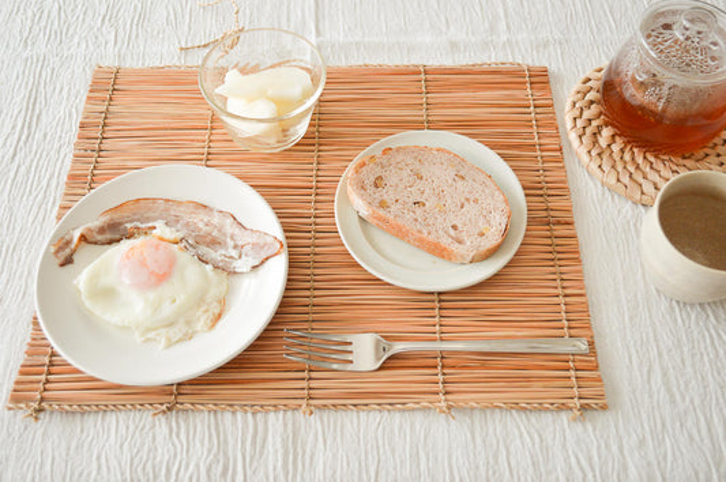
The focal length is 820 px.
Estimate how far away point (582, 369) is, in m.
0.542
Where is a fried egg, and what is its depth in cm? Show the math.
Location: (154, 290)
Edge pixels: (78, 277), (224, 304)
Apparent size = sqrt((224 - 78)^2 + (304 - 277)^2) = 148 px
Real size ≈ 9.6 cm
Distance = focal length * real size / apparent size = 820 * 9.6 / 148 = 53.2 cm
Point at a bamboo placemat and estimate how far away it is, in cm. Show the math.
Location: (324, 260)
Edge pixels: (59, 215), (582, 272)
Apparent size = sqrt((582 - 59)^2 + (272 - 215)^2) = 526 px
Real size ≈ 37.4 cm
Distance = focal length * real size / apparent size = 820 * 37.4 / 526 = 58.3 cm
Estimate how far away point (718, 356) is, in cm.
54.8
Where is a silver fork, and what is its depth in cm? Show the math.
Location: (382, 349)
Edge pixels: (283, 354), (586, 346)
Apparent size = sqrt((586 - 283)^2 + (354 - 346)^2) = 303 px
Real size ≈ 19.8 cm
Distance = focal length * real size / apparent size = 820 * 19.8 / 303 = 53.6 cm
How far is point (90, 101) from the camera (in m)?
0.654
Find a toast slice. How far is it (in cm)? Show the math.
Location: (431, 202)
Edge pixels: (350, 169), (506, 230)
Apparent size = sqrt((506 - 350)^2 + (230 - 169)^2) = 168 px
Real size ≈ 11.8 cm
Distance = focal length * real size / apparent size = 820 * 11.8 / 168 = 57.6 cm
